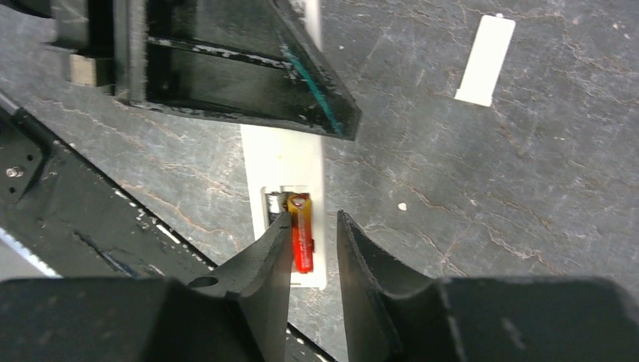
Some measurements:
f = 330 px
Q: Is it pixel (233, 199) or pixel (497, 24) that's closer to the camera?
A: pixel (497, 24)
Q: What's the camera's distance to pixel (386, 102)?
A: about 10.1 inches
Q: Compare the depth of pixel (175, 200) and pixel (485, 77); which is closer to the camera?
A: pixel (485, 77)
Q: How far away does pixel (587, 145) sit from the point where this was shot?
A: about 9.5 inches
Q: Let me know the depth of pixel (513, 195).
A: about 10.0 inches
